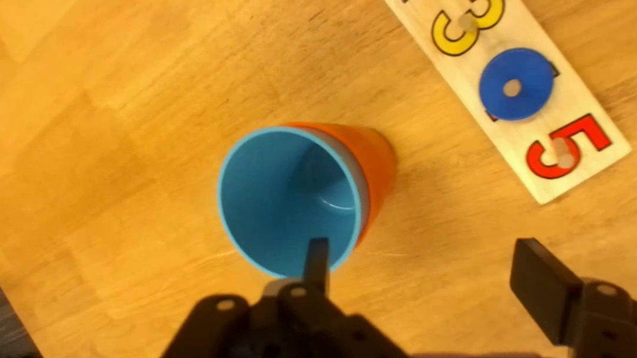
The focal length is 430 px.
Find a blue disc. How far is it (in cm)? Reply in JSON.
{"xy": [521, 65], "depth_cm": 22.5}
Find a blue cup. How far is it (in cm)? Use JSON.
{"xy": [292, 182], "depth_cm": 27.0}
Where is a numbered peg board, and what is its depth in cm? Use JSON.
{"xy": [573, 119], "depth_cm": 23.3}
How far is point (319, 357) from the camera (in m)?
0.097
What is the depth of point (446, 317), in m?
0.309
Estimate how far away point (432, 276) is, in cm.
30.3
